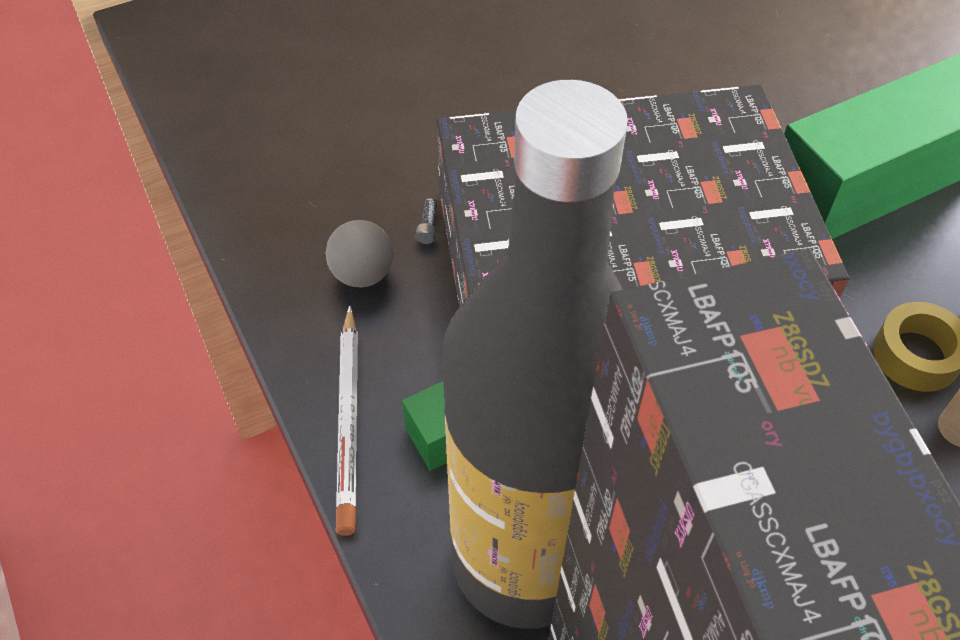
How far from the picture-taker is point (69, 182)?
1.556 m

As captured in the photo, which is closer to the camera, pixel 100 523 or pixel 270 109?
pixel 270 109

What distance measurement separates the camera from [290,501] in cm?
125.4

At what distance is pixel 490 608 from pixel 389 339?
17.5cm

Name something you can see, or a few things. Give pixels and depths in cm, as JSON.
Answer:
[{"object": "pencil", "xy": [347, 429], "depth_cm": 55.4}]

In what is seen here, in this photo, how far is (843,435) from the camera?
0.782ft

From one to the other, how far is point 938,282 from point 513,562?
34.8 centimetres

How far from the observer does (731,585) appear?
0.725ft

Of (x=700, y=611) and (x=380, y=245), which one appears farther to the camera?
(x=380, y=245)

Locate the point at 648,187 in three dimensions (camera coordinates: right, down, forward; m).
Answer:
(0.095, -0.074, 0.578)

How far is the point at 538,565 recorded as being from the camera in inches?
17.14

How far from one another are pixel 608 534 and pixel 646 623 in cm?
3.2

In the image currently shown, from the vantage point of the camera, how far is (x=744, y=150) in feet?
1.951

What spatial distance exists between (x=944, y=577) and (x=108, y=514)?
1176 millimetres

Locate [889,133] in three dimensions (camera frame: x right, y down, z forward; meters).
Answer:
(0.243, -0.111, 0.612)

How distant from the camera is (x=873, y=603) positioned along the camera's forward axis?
0.215 m

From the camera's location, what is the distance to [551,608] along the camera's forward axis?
0.482 metres

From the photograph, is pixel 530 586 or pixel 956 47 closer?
pixel 530 586
